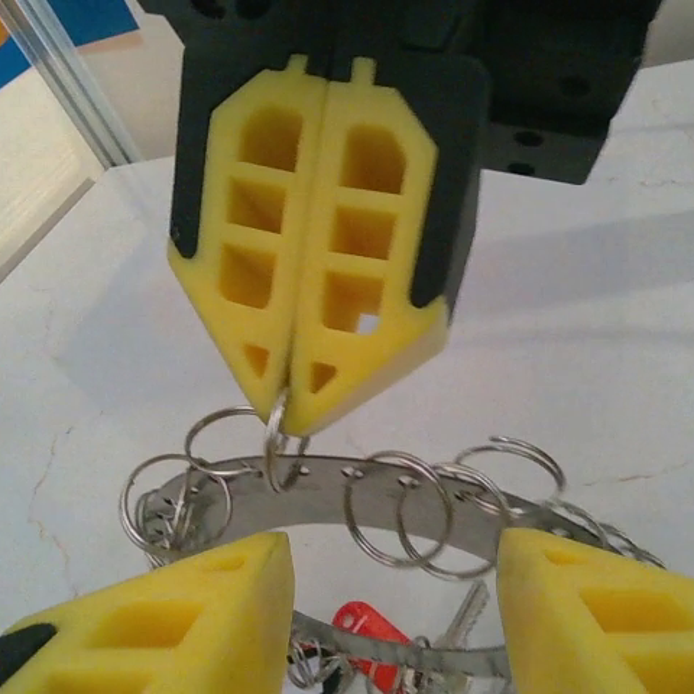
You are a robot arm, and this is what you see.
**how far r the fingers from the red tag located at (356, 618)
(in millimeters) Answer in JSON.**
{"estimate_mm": 174}

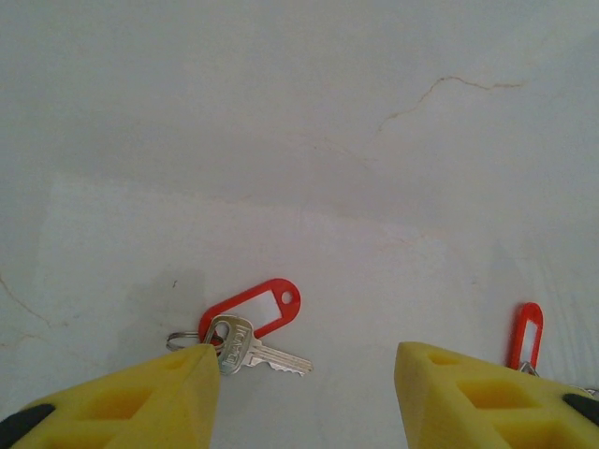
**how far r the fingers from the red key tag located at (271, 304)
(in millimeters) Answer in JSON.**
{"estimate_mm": 79}

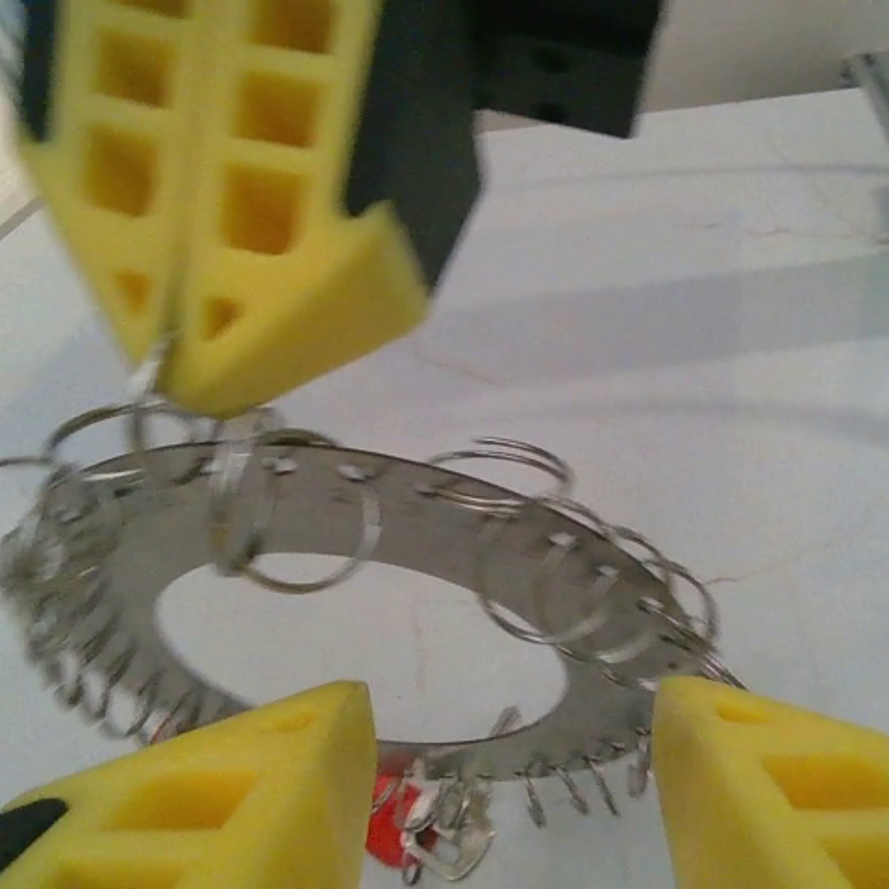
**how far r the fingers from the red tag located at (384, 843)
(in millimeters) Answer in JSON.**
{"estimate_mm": 151}

